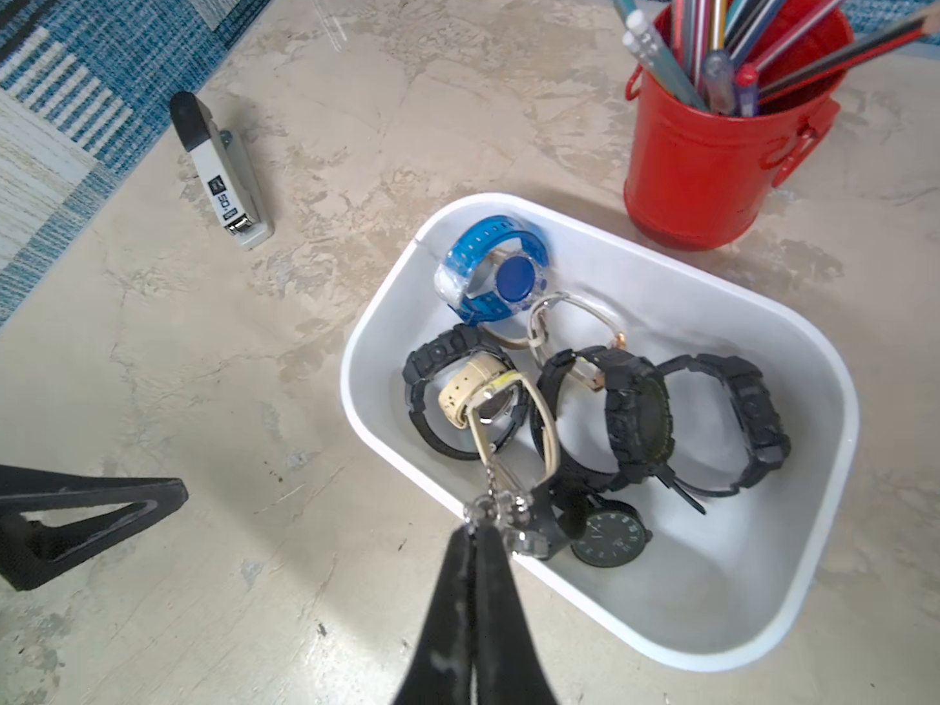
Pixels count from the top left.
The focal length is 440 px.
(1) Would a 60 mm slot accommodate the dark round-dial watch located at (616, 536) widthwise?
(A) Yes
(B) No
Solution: A
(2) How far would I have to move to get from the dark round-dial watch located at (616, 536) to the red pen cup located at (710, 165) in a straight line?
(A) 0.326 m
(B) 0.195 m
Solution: B
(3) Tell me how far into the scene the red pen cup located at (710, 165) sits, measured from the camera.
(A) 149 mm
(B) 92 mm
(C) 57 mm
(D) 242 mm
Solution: D
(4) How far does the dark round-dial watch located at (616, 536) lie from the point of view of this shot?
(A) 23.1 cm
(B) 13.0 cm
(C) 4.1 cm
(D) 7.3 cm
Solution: A
